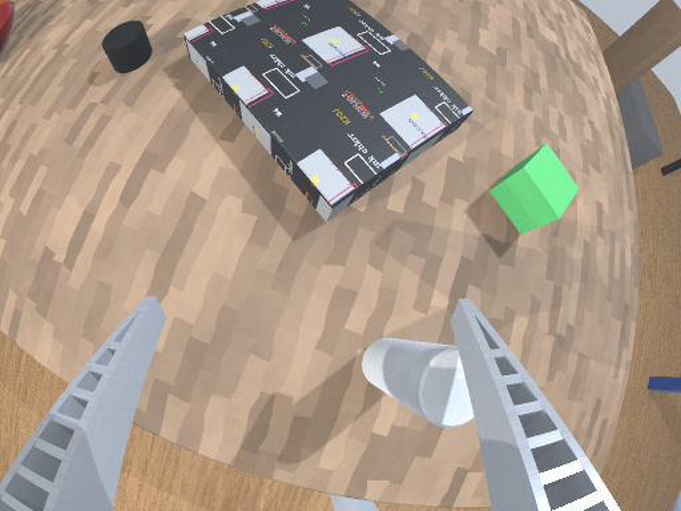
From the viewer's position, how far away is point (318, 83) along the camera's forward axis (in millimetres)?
167

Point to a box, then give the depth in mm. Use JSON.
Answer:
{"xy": [326, 93], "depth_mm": 166}

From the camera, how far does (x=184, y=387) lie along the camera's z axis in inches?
5.73

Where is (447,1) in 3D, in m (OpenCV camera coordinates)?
(0.115, -0.272, 0.253)

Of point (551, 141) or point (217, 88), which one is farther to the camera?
point (551, 141)

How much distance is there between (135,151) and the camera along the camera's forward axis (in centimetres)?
16.6

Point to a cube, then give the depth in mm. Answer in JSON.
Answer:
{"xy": [535, 190], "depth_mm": 168}

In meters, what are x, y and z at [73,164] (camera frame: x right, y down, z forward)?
(-0.179, -0.061, 0.156)

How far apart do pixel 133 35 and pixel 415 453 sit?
33.2 cm

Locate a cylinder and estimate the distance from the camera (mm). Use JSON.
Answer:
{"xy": [420, 378], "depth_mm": 93}

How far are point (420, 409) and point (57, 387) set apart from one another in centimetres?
138.2

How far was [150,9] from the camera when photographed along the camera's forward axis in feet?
0.625

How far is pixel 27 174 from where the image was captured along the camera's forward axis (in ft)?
0.480

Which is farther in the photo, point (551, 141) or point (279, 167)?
point (551, 141)

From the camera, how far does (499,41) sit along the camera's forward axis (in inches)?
9.91

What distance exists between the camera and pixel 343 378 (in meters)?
0.162

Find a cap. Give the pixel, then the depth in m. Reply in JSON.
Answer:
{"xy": [128, 47], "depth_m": 0.154}

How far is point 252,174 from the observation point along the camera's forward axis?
176 mm

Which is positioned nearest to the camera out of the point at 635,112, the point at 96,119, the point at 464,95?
the point at 96,119

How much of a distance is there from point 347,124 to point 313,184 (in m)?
0.041

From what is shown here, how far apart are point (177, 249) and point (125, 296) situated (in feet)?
0.135
